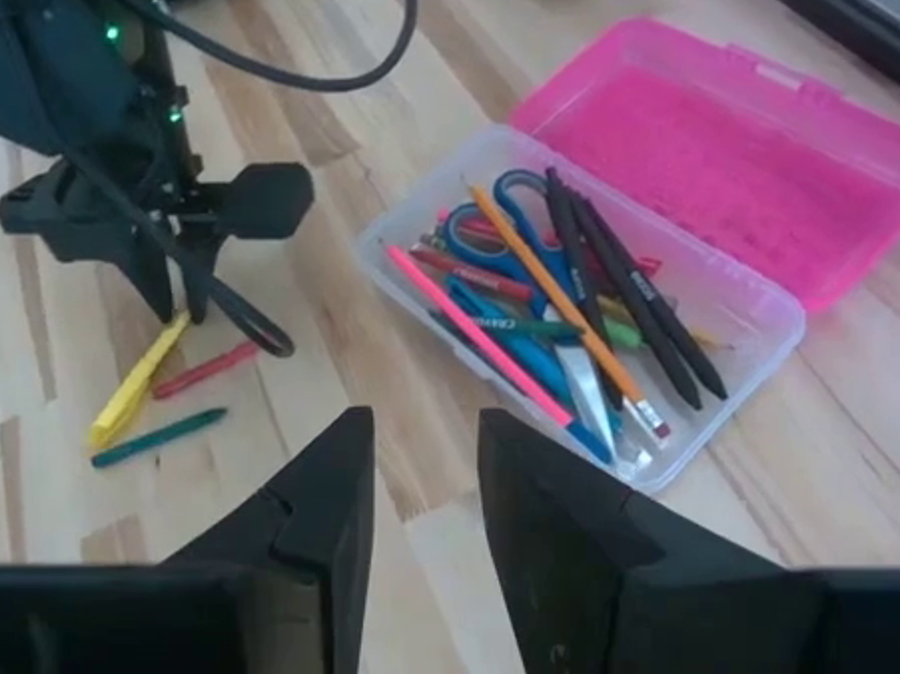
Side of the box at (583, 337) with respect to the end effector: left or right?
Should be right.
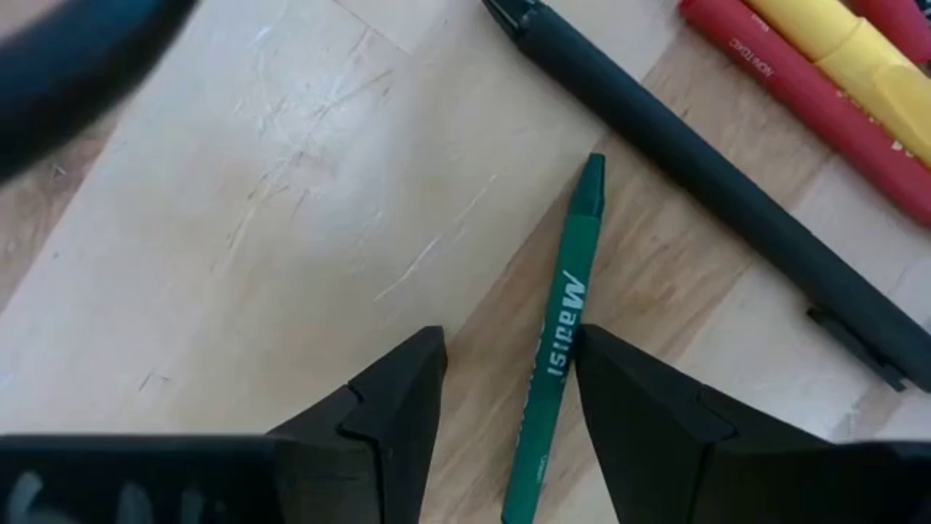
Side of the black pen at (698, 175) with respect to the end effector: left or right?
Should be right.
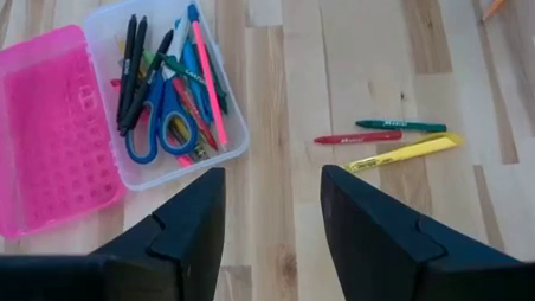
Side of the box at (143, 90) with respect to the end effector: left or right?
Should be left.
